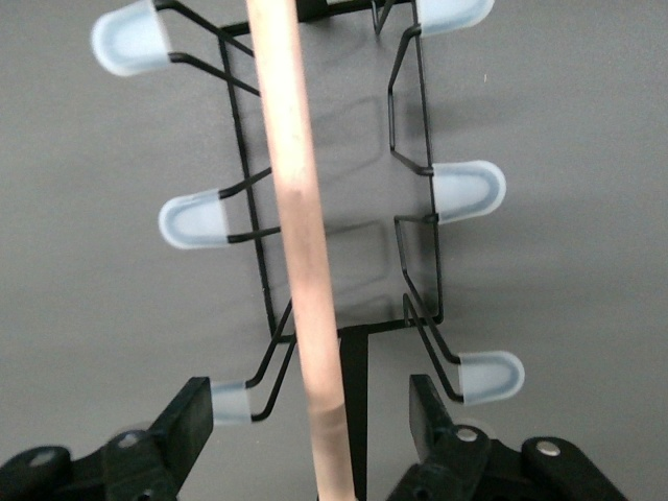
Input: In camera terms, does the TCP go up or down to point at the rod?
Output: Going by the hand-eye camera, the hand must shift toward the rod up.
